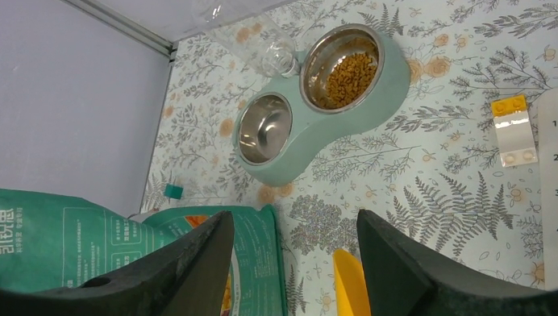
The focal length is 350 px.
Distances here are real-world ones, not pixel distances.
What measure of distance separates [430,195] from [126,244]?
1.138 feet

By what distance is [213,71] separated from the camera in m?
0.776

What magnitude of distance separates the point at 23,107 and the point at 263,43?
0.561 meters

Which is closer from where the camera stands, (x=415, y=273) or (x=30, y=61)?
(x=415, y=273)

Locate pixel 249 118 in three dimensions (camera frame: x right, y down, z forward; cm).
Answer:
(-4.9, -6.7, 59.7)

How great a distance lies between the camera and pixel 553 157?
1.137 ft

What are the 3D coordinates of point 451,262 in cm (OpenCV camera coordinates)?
(4.5, 2.7, 8.7)

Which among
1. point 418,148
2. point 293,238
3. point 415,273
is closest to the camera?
point 415,273

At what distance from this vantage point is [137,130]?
0.912 m

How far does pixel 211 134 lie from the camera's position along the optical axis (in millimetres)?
722

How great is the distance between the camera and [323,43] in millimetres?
521

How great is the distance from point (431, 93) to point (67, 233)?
44.0 centimetres

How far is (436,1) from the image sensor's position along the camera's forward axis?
0.480 meters

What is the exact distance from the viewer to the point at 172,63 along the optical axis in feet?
3.040

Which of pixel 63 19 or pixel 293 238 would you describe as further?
pixel 63 19

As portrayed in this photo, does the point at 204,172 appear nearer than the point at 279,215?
No

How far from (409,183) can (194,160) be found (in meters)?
0.455

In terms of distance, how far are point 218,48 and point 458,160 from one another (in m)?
0.566

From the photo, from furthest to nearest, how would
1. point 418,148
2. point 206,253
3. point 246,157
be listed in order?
point 246,157 → point 418,148 → point 206,253

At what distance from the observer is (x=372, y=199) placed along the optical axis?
46.3 centimetres

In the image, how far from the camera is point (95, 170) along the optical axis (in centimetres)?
83.4

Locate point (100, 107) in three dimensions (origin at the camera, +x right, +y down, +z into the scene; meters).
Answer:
(-0.418, -0.117, 0.843)

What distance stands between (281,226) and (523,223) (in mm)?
326
